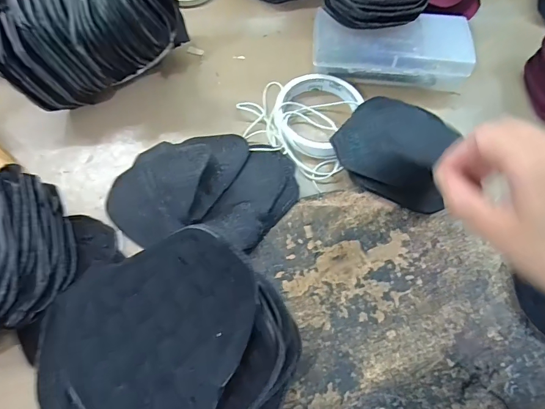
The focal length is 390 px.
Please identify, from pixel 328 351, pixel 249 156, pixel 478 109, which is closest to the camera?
pixel 328 351

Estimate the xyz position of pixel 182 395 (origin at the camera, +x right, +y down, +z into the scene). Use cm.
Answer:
(-4.5, 9.5, 19.3)

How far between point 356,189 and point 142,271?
0.207m

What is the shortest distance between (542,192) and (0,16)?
1.327ft

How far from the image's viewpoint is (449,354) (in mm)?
294

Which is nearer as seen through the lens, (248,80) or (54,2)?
(54,2)

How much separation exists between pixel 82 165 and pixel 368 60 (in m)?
0.293

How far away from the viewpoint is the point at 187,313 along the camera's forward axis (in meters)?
0.210

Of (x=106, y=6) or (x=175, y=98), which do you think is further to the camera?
(x=175, y=98)

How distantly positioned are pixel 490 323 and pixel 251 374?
8.16 inches

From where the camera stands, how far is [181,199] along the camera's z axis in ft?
1.059

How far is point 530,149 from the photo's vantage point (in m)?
0.206

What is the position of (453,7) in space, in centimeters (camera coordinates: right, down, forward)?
(19.7, -21.5, 42.2)

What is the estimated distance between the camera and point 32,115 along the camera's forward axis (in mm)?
401

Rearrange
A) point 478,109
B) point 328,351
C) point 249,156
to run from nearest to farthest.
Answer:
point 328,351 < point 249,156 < point 478,109

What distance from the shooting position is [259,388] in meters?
0.206

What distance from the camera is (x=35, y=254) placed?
0.281 meters

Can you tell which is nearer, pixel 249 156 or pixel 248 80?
pixel 249 156

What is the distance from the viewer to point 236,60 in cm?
42.5

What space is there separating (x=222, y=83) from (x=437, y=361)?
328 millimetres

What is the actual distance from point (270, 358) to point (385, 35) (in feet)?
1.051

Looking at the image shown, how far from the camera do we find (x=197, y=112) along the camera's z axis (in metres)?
0.402

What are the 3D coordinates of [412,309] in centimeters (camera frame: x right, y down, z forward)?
(11.2, 8.4, 30.9)
